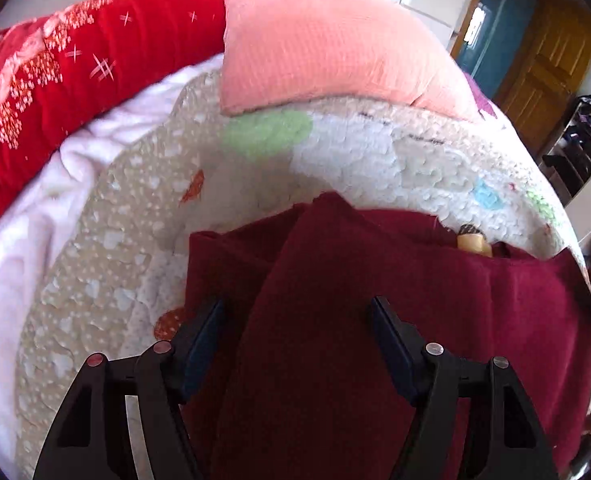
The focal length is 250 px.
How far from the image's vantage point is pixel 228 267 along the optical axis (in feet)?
0.43

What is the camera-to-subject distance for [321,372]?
0.344 ft

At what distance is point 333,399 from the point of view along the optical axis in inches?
3.87

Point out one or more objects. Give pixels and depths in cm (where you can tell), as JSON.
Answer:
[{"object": "quilted bedspread", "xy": [361, 157], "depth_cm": 24.1}, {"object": "red patterned blanket", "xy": [58, 97]}, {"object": "dark red garment", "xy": [388, 265], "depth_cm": 14.1}, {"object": "salmon pink pillow", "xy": [333, 44], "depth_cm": 22.3}]

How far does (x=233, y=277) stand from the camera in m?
0.13

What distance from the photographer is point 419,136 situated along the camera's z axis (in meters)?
0.28

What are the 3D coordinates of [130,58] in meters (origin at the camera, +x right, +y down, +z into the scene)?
(-0.227, -0.249, 0.215)

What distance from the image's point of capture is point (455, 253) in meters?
0.16

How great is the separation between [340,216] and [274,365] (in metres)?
0.09

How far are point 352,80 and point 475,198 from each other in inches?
8.34

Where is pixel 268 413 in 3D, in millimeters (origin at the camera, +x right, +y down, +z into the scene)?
(-13, 79, 93)

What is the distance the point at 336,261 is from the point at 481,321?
0.385 ft

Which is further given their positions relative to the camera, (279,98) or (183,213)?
(279,98)

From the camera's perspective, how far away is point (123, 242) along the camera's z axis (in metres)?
0.16

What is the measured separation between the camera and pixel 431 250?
0.16 m

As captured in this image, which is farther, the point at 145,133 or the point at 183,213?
the point at 145,133

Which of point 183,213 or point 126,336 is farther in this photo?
point 183,213

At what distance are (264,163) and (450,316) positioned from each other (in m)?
0.20
